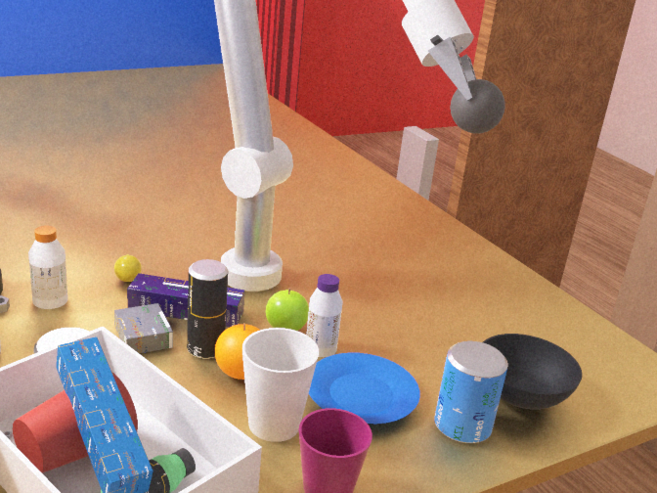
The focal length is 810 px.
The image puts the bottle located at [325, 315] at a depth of 112.5 centimetres.
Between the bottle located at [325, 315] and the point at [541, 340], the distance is 31.0 centimetres.
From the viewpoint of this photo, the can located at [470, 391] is 98.4 centimetres away.
